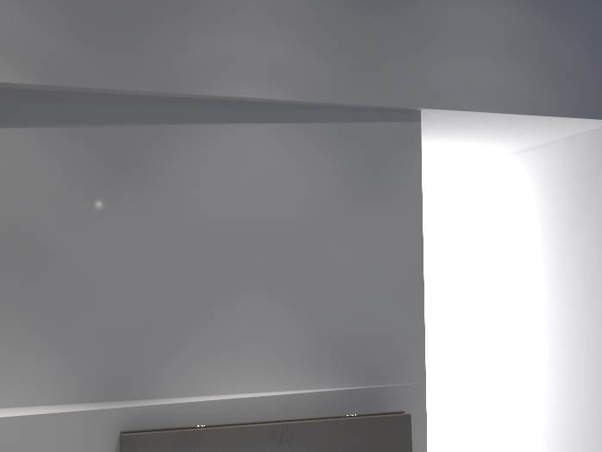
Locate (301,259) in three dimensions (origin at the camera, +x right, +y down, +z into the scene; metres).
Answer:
(0.00, 0.13, 2.93)

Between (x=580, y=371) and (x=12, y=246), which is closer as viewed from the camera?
(x=12, y=246)

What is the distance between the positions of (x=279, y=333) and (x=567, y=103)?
159cm

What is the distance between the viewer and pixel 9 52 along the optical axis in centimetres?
263

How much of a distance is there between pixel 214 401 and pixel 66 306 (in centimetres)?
61

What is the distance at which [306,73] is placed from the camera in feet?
9.64

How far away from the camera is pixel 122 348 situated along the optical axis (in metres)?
2.73

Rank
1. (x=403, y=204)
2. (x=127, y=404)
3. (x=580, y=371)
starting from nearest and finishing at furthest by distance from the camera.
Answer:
1. (x=127, y=404)
2. (x=403, y=204)
3. (x=580, y=371)

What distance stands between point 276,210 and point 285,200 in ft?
0.17

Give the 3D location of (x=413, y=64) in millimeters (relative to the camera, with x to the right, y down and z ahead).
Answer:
(452, -647, 3076)

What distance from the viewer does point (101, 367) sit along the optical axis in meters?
2.71

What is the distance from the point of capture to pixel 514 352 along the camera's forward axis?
165 inches

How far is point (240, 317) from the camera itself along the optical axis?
112 inches

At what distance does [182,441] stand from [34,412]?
49cm

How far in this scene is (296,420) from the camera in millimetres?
2721

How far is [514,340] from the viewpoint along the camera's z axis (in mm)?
4185

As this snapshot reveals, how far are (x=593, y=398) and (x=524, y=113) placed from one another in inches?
54.2

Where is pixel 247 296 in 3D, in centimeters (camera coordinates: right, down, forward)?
(-20, 26, 287)

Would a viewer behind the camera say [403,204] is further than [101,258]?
Yes

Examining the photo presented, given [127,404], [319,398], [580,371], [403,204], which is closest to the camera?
[127,404]

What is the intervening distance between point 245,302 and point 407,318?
0.66 metres

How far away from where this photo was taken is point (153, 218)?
2796 millimetres
